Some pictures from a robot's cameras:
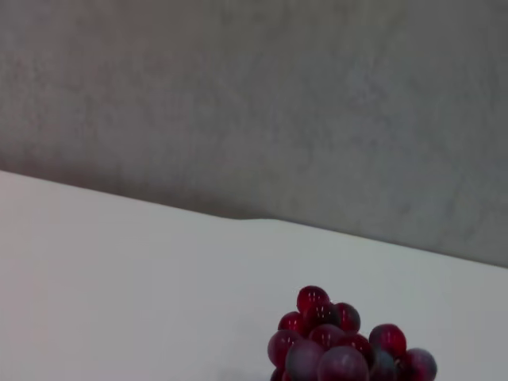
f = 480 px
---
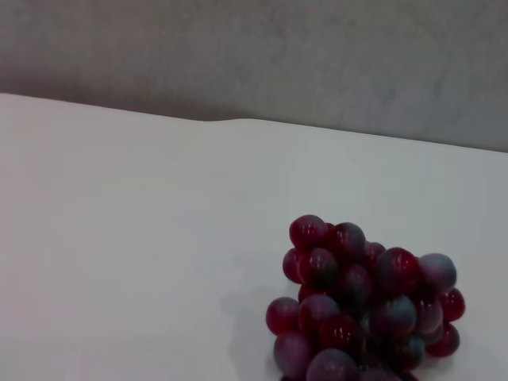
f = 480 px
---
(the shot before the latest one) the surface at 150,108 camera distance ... 52.6 cm
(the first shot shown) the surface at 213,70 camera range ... 49.8 cm
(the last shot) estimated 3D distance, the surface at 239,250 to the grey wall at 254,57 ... 23.5 cm
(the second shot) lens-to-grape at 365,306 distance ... 22.1 cm
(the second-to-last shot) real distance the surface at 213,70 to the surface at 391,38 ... 17.8 cm
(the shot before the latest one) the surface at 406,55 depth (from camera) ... 46.0 cm
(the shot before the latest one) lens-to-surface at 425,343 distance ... 37.3 cm
